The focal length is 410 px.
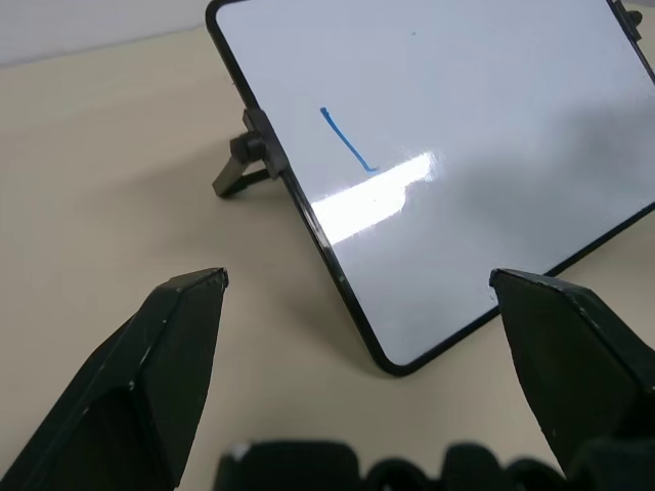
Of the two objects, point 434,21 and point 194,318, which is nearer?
point 194,318

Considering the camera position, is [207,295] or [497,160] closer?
[207,295]

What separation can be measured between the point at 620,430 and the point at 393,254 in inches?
5.13

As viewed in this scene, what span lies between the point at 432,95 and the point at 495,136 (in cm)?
4.3

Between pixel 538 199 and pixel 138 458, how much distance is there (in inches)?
8.93

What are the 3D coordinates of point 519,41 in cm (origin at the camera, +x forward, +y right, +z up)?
(24.8, 11.9, 12.8)

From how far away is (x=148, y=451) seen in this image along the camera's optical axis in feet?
0.209

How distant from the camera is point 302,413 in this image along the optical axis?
16.9 cm

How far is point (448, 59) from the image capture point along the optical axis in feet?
0.741

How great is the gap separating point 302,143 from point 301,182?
19 mm

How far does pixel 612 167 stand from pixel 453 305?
0.154 meters

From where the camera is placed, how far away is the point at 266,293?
0.216 m

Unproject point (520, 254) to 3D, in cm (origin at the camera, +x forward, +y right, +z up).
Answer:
(21.1, 10.1, -0.4)

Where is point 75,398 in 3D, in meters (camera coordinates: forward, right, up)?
(0.058, -0.036, -0.022)

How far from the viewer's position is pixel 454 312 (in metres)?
0.191

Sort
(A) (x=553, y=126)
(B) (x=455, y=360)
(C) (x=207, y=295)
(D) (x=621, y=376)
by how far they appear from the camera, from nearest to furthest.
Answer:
1. (D) (x=621, y=376)
2. (C) (x=207, y=295)
3. (B) (x=455, y=360)
4. (A) (x=553, y=126)

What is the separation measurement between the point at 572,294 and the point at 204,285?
0.240 feet

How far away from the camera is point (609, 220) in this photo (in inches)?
9.40

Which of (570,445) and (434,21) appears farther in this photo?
(434,21)

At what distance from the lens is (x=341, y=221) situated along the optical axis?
0.184 m

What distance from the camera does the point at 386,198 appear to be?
194 millimetres

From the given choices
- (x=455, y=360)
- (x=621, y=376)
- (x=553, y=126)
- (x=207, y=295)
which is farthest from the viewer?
(x=553, y=126)

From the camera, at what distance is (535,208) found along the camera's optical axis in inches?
8.74
